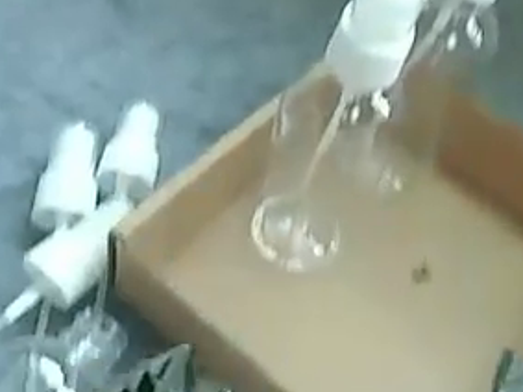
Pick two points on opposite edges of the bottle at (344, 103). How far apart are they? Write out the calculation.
Actual span ≈ 3.3 cm
Edge pixels: (298, 85), (387, 121)
Apparent span = √((387 − 298)² + (121 − 85)²) = 96 px
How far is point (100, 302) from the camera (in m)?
0.30
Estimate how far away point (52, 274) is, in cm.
27.6
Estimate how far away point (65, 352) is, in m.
0.27
